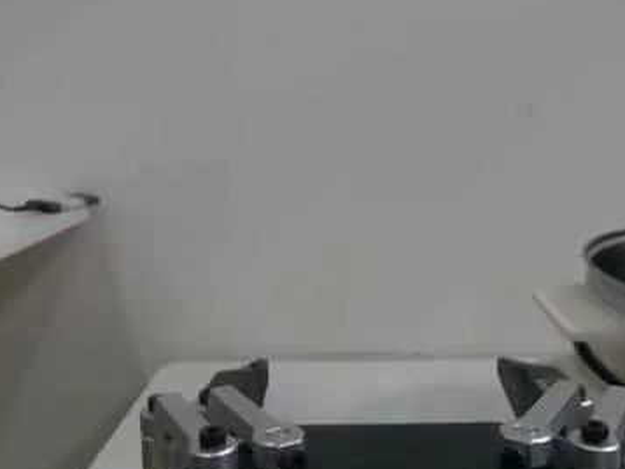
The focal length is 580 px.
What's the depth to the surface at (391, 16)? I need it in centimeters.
66.4 cm
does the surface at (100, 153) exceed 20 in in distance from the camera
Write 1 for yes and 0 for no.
1
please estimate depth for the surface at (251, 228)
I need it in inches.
29.3 in
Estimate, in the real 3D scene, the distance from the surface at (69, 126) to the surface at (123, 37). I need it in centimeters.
13.0 cm
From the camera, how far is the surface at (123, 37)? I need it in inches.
27.5 in
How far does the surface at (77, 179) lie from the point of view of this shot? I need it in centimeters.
74.6 cm
